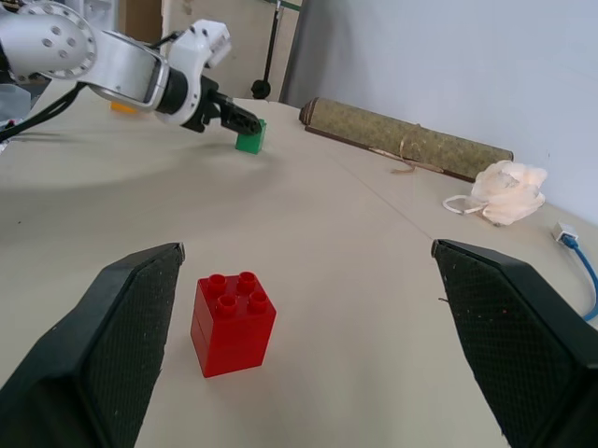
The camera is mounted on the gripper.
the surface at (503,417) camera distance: 7 cm
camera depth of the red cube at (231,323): 17 cm
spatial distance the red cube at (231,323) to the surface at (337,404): 7 cm
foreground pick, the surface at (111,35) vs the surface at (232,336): the surface at (232,336)
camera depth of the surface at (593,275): 39 cm
